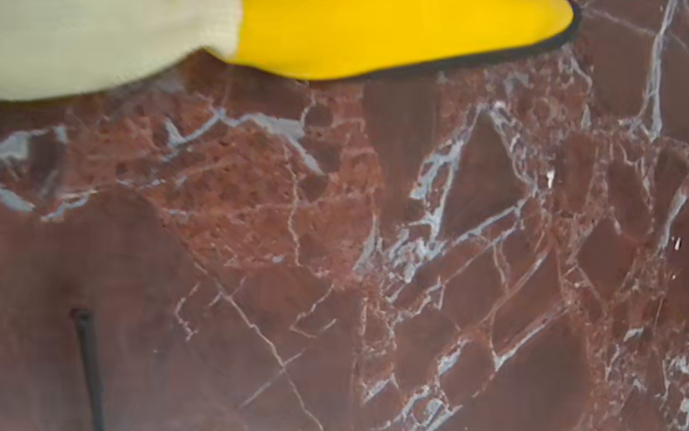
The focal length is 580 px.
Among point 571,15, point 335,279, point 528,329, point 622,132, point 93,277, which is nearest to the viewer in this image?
point 93,277

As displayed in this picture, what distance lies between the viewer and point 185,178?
0.569ft

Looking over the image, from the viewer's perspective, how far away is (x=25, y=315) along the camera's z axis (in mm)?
150

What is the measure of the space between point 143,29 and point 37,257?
62mm

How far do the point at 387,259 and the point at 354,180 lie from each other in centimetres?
3.0

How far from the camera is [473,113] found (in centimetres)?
23.2

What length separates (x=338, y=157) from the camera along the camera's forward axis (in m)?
0.202

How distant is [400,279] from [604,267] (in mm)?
118

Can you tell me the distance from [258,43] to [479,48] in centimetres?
8.5

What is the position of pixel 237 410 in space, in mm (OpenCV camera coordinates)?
(-36, 61, 184)

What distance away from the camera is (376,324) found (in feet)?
0.699

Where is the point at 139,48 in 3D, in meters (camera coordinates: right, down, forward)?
(-0.049, -0.035, 0.143)

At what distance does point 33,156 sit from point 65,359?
0.052 meters

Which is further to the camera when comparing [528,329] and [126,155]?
[528,329]

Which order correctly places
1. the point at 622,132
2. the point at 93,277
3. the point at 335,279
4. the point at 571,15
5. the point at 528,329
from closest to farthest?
the point at 93,277
the point at 335,279
the point at 571,15
the point at 528,329
the point at 622,132

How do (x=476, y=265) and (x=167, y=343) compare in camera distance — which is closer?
(x=167, y=343)

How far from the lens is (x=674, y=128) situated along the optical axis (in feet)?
0.988

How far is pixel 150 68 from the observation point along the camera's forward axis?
0.144m

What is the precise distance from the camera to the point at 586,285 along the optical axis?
275mm

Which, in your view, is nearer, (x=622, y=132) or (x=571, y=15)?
(x=571, y=15)

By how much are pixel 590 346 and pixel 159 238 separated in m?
0.211

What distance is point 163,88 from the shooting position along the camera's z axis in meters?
0.170

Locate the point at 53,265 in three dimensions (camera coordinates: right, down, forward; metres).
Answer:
(-0.079, 0.013, 0.154)
